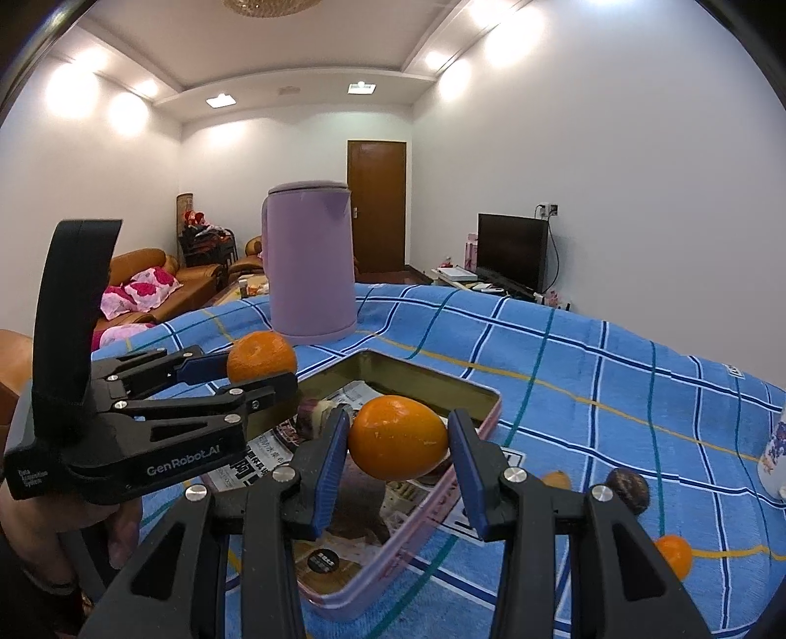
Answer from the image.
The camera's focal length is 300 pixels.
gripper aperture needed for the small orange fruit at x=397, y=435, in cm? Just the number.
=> 3.7
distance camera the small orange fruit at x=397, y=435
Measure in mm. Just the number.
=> 106
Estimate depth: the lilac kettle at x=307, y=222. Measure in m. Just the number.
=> 0.359
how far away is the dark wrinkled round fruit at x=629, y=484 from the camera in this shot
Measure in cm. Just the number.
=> 14.6
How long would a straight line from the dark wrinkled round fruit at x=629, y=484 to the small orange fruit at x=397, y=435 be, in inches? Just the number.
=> 7.1
